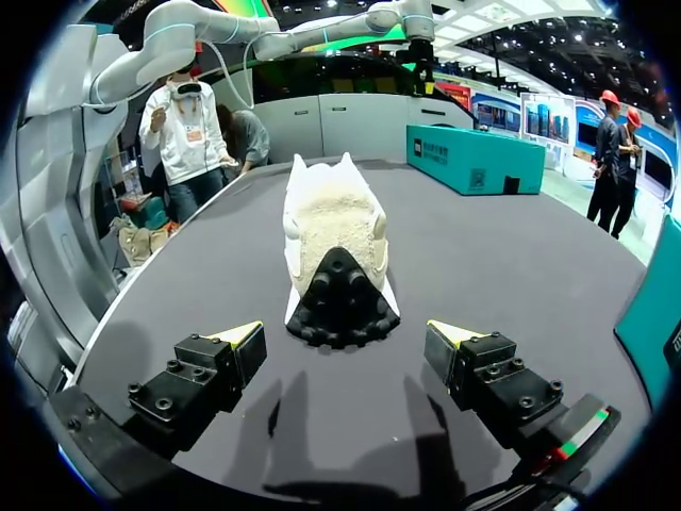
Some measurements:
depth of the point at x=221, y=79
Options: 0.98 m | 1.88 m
1.88 m
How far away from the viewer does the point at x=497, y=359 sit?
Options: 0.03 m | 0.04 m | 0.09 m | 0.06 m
0.06 m
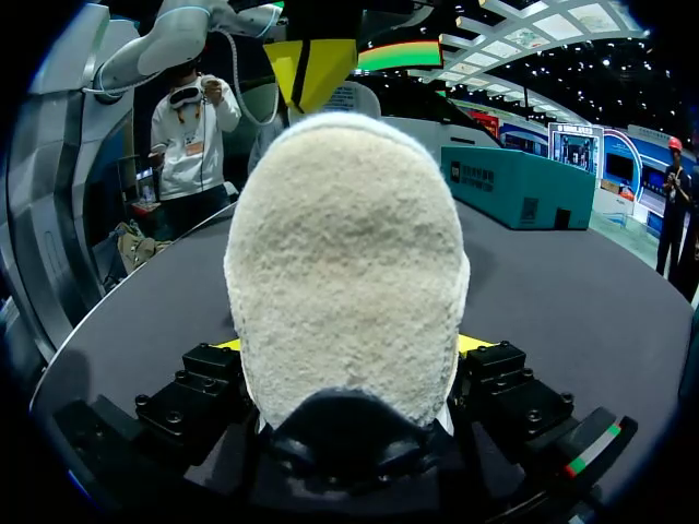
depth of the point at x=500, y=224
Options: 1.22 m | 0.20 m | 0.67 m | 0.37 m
0.37 m
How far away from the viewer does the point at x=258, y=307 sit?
0.05 m
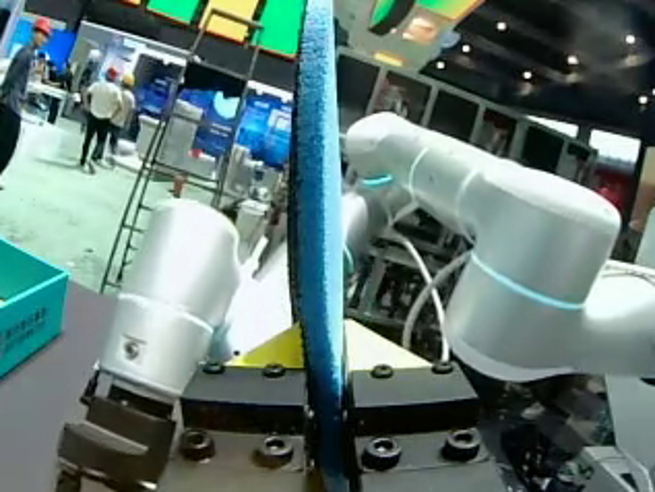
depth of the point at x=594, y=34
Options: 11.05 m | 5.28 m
5.28 m
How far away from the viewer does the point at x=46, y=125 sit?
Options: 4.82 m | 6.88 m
4.82 m
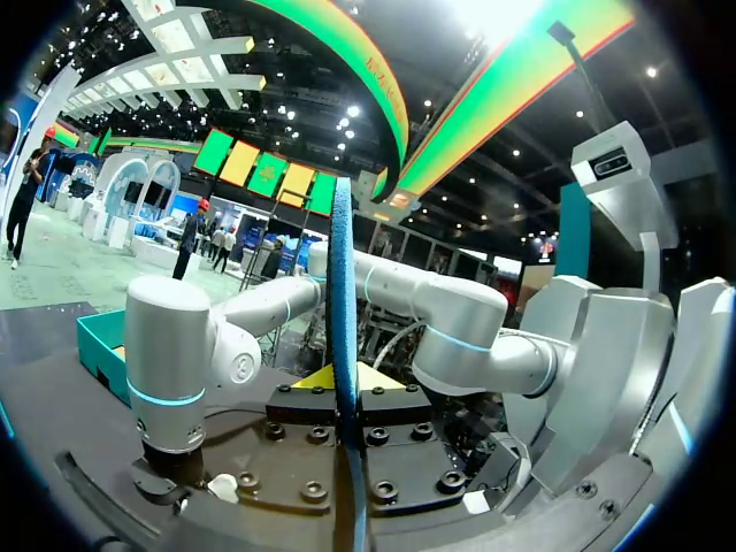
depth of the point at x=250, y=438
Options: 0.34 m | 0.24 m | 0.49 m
0.49 m
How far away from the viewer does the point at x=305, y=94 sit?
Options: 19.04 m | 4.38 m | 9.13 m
4.38 m
